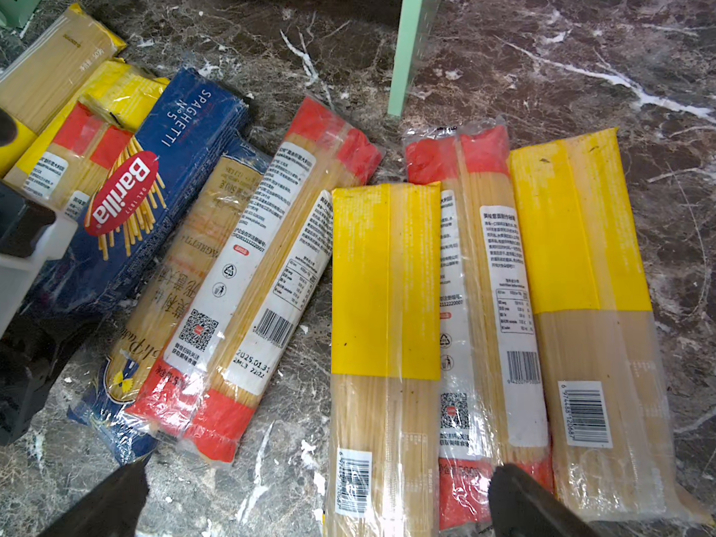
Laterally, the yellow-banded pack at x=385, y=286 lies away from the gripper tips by five centimetres to the right.
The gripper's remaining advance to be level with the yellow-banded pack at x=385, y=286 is seventeen centimetres.
